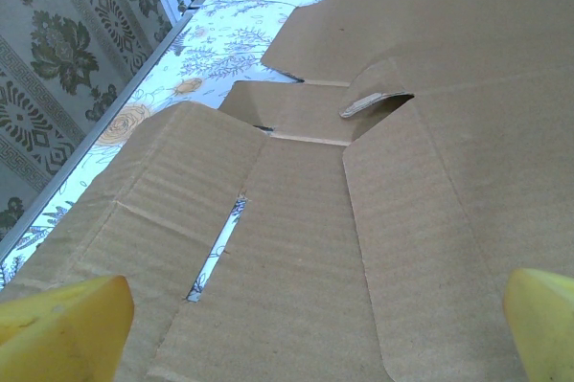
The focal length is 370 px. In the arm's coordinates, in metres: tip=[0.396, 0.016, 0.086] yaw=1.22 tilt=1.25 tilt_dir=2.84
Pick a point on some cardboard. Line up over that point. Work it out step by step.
Cardboard: pixel (463, 183)
Going straight down, the gripper lands at: (340, 367)
Offset right in the picture ≈ 0.064 m
Offset up in the picture ≈ 0.072 m
Picture right, in the arm's axes = (cos(yaw), sin(yaw)) = (cos(1.22), sin(1.22)) = (0.344, 0.939)
Picture up, in the arm's axes = (-sin(yaw), cos(yaw)) = (-0.939, 0.344)
Move = offset right × picture right + offset up × picture up = 0.064 × (0.344, 0.939) + 0.072 × (-0.939, 0.344) = (-0.046, 0.085) m
Goal = tip + move = (0.396, 0.016) + (-0.046, 0.085) = (0.350, 0.101) m
Distance to move = √((-0.046)² + 0.085²) = 0.097 m
Lined up before moving (within 0.02 m)? 0.097 ≥ 0.02, so no
